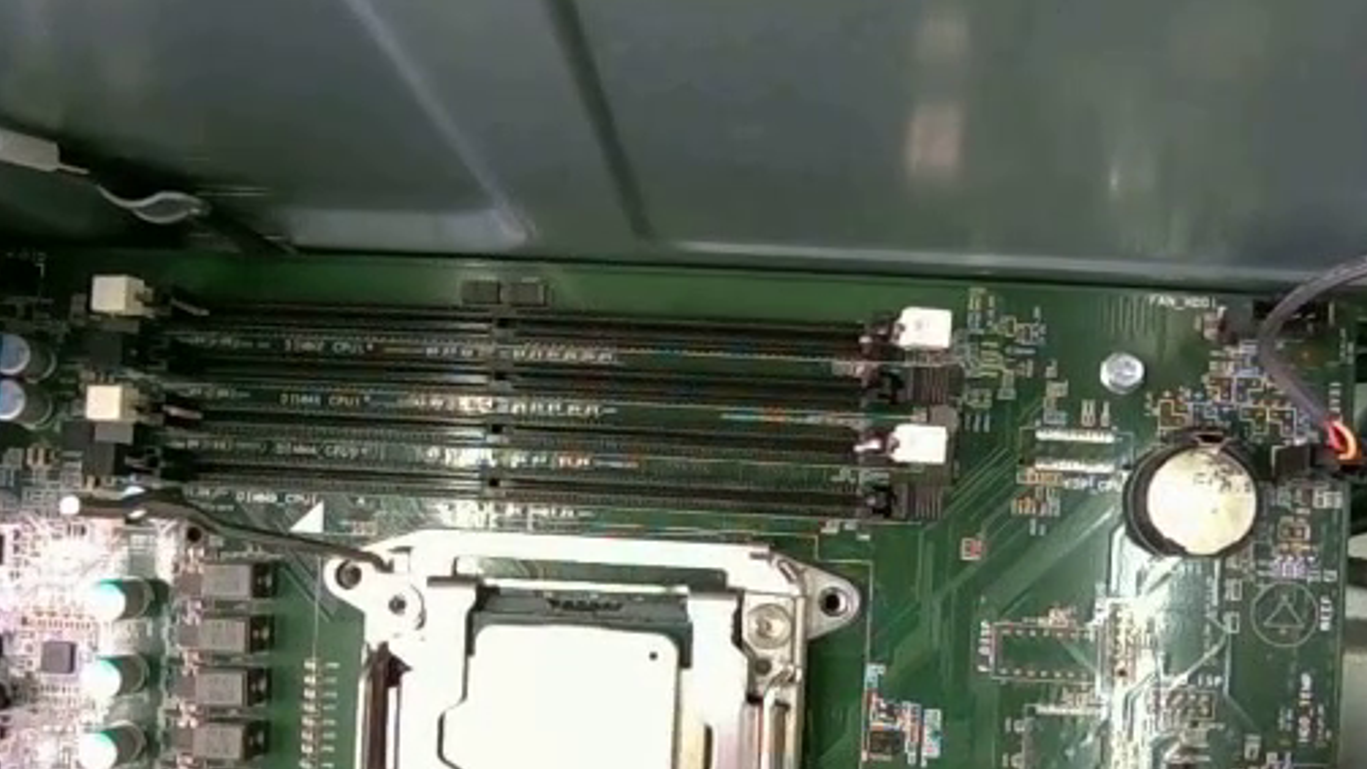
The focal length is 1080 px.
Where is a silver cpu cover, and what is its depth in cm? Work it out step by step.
Position in the image: (580, 696)
Opposite edges: (360, 724), (800, 745)
Size in pixels = sqrt((800 - 360)^2 + (745 - 724)^2) = 441 px
Physical size: about 8.3 cm
Distance from the camera = focal length * physical size / size in pixels = 1080 * 8.3 / 441 = 20.3 cm
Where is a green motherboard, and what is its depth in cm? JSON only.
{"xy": [1050, 691], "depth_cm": 20.4}
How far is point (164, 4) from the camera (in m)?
0.123
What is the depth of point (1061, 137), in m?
0.141
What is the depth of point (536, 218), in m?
0.189
